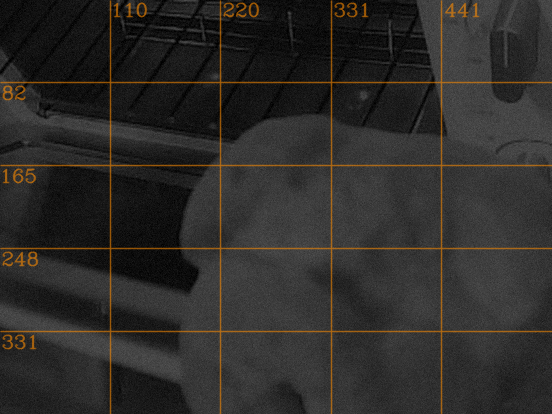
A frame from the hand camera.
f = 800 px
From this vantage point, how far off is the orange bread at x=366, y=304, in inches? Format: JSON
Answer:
{"estimate_in": 4}
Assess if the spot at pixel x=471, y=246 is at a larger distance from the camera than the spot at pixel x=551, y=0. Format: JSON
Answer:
{"estimate": false}
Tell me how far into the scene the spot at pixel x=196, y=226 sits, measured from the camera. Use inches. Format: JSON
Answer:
{"estimate_in": 4}
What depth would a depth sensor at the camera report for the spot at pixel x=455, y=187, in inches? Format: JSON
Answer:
{"estimate_in": 4}
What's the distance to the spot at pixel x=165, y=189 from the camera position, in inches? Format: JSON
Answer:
{"estimate_in": 16}
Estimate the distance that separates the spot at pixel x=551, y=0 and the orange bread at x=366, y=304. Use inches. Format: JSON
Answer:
{"estimate_in": 7}
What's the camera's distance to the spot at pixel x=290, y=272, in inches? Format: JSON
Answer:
{"estimate_in": 4}
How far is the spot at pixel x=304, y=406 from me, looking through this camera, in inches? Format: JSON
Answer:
{"estimate_in": 4}
